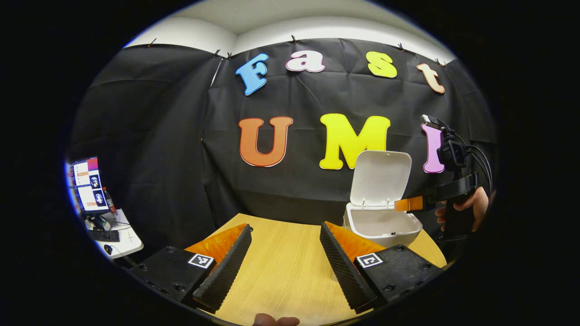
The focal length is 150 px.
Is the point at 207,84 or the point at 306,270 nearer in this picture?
the point at 306,270

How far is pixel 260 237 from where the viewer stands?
21.51 inches

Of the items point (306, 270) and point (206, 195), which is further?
point (206, 195)

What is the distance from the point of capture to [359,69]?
0.537 m

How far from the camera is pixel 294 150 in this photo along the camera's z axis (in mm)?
679

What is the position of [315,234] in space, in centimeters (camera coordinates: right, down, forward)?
(12.0, 37.3, 58.8)

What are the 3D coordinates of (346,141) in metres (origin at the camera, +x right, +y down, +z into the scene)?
(0.263, -0.120, 0.622)

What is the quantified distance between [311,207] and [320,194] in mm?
86

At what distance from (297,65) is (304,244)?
1.009m

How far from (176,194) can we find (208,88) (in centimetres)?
70.1

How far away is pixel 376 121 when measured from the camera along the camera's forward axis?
1.866 ft

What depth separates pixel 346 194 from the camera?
62.8 centimetres

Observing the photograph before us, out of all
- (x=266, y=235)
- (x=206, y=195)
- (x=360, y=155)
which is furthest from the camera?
(x=206, y=195)

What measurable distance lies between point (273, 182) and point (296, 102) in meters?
0.472

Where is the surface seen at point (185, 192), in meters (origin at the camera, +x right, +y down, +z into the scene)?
(-0.556, 0.171, 0.602)

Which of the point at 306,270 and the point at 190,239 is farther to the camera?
the point at 190,239

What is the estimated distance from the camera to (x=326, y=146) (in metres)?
0.647

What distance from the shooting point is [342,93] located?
0.591 m

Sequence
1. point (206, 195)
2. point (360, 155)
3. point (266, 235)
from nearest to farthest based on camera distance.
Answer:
1. point (360, 155)
2. point (266, 235)
3. point (206, 195)

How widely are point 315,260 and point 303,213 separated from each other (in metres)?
0.294

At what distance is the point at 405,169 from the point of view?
1.046ft

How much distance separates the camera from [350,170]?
0.624 m

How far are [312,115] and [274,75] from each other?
0.348 metres
